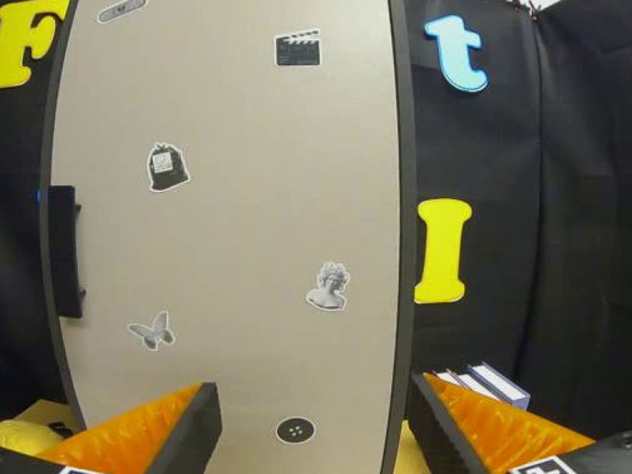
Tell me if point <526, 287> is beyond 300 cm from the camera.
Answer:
no
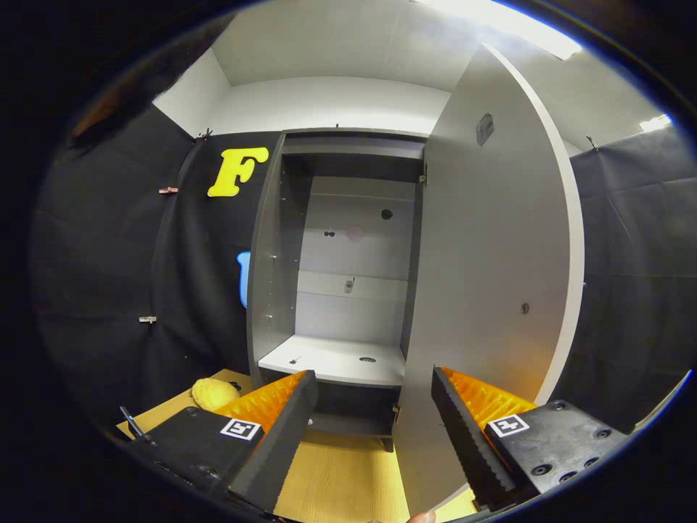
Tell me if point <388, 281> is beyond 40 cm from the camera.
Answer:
yes
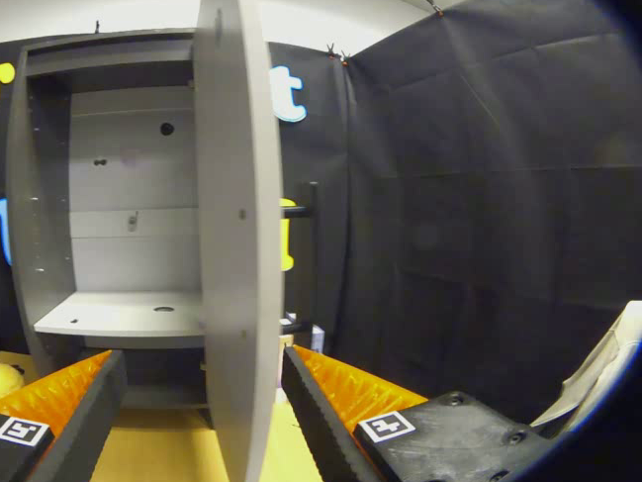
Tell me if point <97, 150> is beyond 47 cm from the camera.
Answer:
yes
